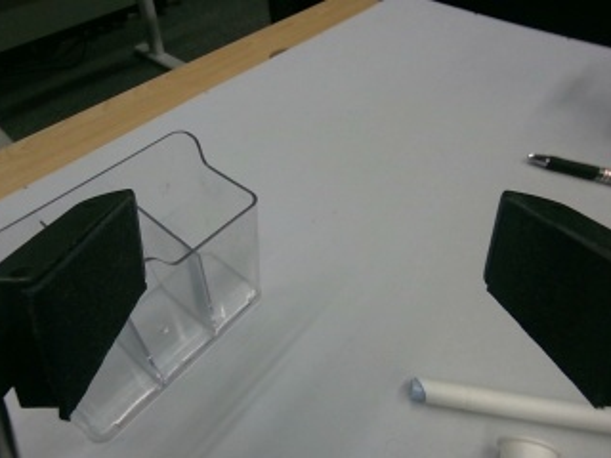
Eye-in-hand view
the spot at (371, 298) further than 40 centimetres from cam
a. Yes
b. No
b.
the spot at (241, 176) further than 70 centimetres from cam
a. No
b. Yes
a.
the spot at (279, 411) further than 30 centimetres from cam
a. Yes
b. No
b.
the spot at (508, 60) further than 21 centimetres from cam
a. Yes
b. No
a.
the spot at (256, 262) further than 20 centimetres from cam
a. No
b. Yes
b.
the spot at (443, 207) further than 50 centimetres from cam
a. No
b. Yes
a.
